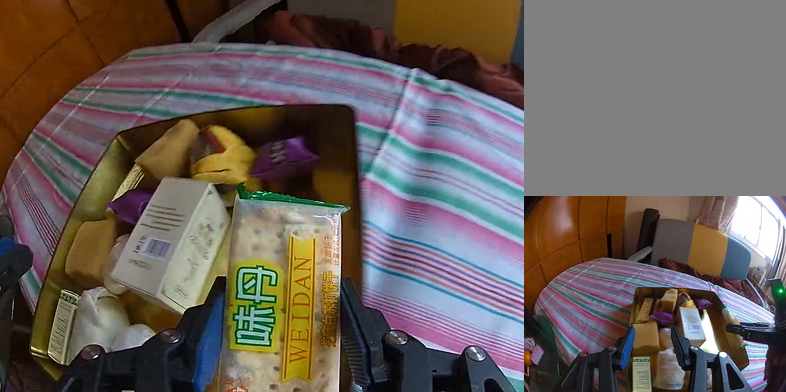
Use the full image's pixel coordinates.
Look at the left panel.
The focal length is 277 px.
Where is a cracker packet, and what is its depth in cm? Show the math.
Pixel: (283, 308)
Edge pixels: (226, 303), (339, 310)
Span in the image = √((339 − 226)² + (310 − 303)²) = 113 px
Physical span ≈ 4.6 cm
Distance = focal length × physical span ÷ span in the image = 277 × 4.6 ÷ 113 = 11.3 cm
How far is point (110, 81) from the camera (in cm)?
52.2
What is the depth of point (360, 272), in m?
0.147
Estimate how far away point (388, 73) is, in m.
0.320
